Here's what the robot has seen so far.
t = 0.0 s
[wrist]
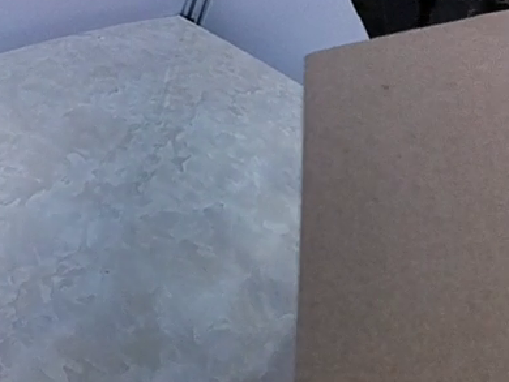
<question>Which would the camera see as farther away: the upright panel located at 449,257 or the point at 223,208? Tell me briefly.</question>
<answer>The point at 223,208 sits farther back.</answer>
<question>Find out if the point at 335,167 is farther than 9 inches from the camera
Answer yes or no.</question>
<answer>No.</answer>
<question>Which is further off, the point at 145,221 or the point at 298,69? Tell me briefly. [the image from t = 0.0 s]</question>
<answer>the point at 298,69</answer>
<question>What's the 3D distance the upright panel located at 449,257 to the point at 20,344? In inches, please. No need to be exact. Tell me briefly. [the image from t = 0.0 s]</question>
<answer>Estimated: 10 inches.</answer>
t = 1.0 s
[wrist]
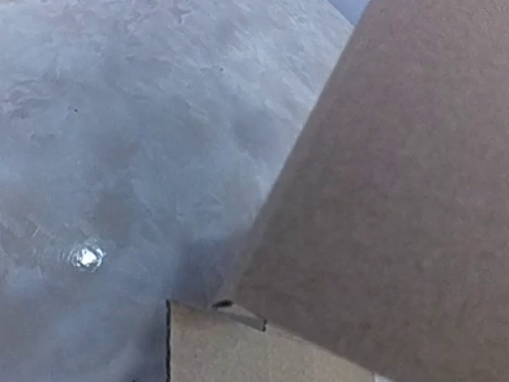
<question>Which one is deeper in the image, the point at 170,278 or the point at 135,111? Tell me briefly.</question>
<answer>That would be the point at 135,111.</answer>
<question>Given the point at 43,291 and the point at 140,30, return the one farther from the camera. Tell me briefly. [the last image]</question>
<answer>The point at 140,30 sits farther back.</answer>
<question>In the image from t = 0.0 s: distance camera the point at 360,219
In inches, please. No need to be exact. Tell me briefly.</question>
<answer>I'd estimate 4 inches.</answer>
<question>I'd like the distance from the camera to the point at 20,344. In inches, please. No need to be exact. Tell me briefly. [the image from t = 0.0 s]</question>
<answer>It's roughly 9 inches from the lens.</answer>
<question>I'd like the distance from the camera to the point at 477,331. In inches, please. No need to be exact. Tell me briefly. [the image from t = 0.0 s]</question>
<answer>Approximately 3 inches.</answer>
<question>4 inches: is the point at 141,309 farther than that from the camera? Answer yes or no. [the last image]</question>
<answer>Yes.</answer>
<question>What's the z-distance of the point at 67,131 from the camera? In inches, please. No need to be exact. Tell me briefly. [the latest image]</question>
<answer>Roughly 8 inches from the viewpoint.</answer>
